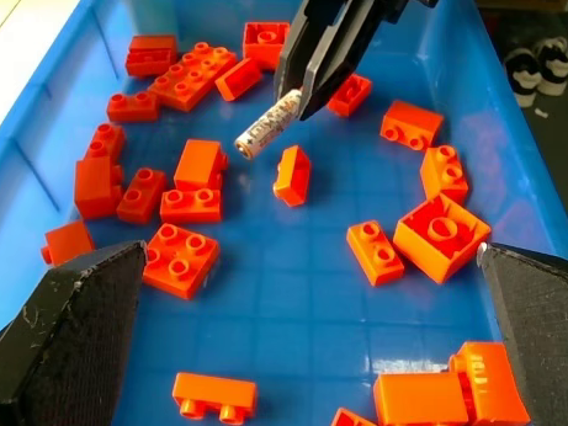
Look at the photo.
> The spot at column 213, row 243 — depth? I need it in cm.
Maybe 22.8 cm.
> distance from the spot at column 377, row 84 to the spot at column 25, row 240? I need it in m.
My estimate is 0.230 m.
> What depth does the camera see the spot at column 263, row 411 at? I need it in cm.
Close to 18.7 cm.
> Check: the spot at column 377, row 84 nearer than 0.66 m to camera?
yes
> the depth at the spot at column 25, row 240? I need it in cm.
That's 20.9 cm.
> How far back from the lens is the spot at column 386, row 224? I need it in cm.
Depth: 24.7 cm.
